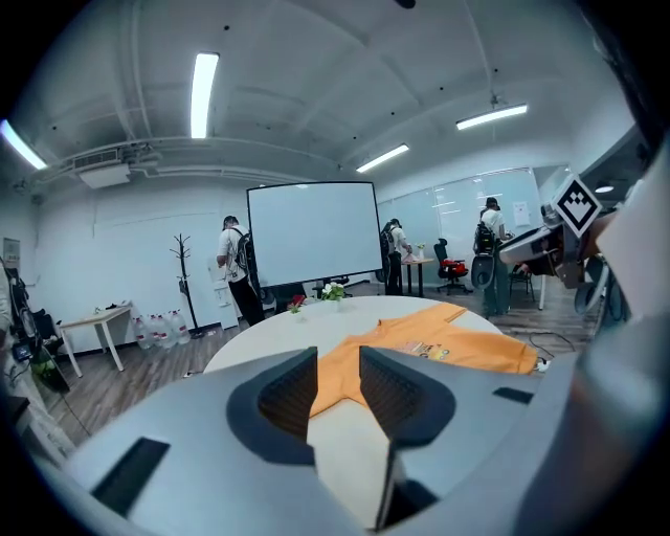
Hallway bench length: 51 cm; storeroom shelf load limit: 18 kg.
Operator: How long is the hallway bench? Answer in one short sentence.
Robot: The hallway bench is 51 cm long.
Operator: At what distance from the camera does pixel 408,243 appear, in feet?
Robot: 12.3
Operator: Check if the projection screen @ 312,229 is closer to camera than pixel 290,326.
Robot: no
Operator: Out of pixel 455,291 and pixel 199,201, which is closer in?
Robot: pixel 199,201
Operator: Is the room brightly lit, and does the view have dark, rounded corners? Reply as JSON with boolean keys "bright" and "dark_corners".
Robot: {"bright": true, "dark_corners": true}
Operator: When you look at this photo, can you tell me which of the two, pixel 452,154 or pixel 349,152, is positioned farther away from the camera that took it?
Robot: pixel 349,152
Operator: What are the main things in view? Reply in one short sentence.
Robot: An orange garment and flowers on a round white table, a large white screen, a coat rack, water bottles, chairs, several people and gripper jaws are in view.
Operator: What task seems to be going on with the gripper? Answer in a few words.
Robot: Handling or folding a garment
